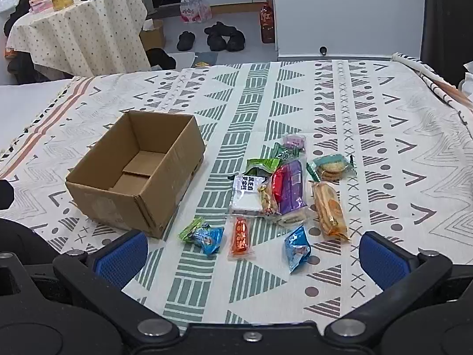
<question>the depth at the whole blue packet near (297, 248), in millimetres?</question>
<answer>418 mm</answer>
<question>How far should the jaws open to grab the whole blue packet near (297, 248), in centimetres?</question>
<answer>3.7 cm</answer>
